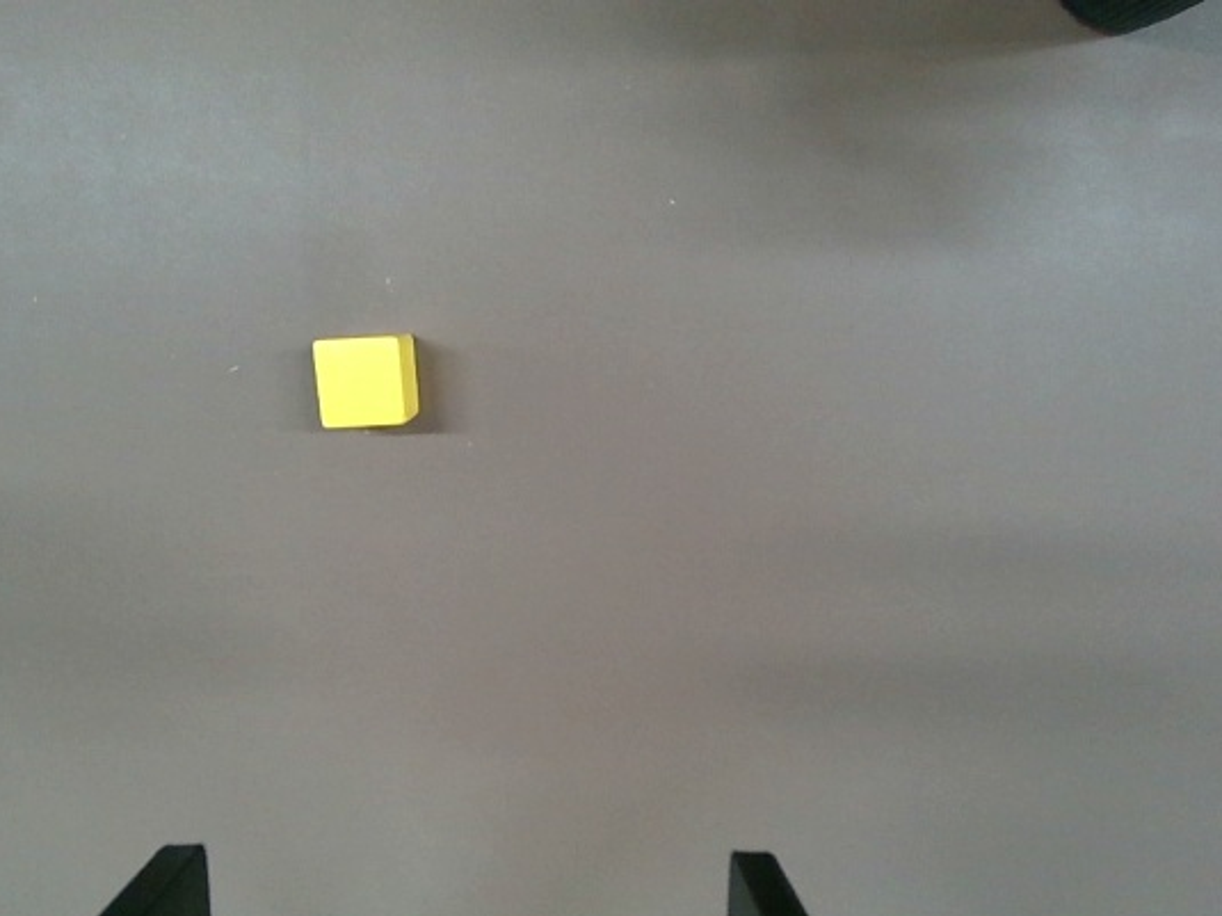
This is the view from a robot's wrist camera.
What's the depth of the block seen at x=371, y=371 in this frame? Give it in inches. 19.8 inches.
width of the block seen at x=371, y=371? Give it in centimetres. 5.6 centimetres.
